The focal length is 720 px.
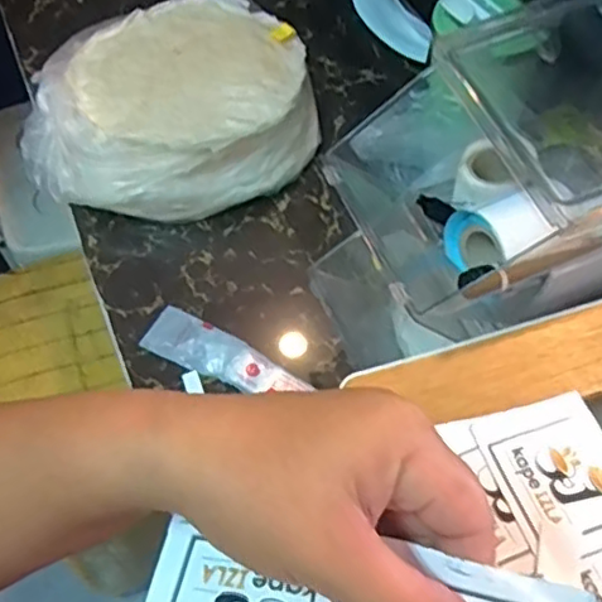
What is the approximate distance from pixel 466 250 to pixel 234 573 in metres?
0.269

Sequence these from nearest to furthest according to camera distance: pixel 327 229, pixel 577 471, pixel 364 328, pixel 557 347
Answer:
pixel 577 471, pixel 557 347, pixel 364 328, pixel 327 229

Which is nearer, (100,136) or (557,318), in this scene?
(557,318)

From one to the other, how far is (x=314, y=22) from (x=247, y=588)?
721mm

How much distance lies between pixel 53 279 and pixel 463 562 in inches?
35.04

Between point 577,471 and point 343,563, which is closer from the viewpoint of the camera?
point 343,563

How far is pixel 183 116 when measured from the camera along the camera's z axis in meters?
0.626

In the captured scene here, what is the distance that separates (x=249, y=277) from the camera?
0.608 metres

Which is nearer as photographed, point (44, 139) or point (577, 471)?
point (577, 471)

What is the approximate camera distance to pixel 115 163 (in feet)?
1.999

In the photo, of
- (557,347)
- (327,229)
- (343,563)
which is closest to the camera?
(343,563)

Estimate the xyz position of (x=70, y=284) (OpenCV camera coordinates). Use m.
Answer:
(-0.325, -0.022, 0.997)

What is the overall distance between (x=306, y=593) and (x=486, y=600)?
54 mm

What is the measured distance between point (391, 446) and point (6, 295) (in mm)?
912

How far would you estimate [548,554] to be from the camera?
326mm

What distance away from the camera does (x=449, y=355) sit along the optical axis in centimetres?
39.4

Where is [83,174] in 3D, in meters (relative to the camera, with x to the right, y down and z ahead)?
(-0.187, -0.108, 0.619)

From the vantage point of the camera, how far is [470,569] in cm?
21.1

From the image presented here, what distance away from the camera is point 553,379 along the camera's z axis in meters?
0.386

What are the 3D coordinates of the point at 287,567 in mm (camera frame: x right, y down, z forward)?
(-4, 75, 198)

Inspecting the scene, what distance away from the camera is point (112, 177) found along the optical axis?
23.92 inches

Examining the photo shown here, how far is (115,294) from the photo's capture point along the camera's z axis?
60.0cm
